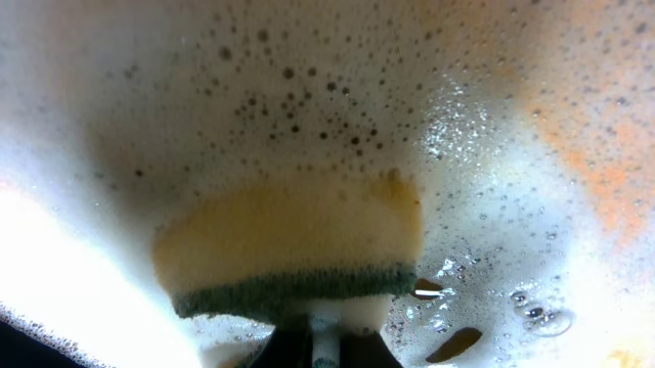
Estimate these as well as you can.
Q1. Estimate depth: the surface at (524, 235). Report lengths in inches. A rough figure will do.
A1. Depth: 3 inches.

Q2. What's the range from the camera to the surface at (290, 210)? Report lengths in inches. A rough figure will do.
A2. Looks like 3 inches.

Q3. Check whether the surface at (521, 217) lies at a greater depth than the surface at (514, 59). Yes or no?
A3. yes

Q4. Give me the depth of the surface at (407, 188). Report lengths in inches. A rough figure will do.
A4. About 3 inches from the camera.

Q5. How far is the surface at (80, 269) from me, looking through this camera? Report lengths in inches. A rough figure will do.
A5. Somewhere near 3 inches.

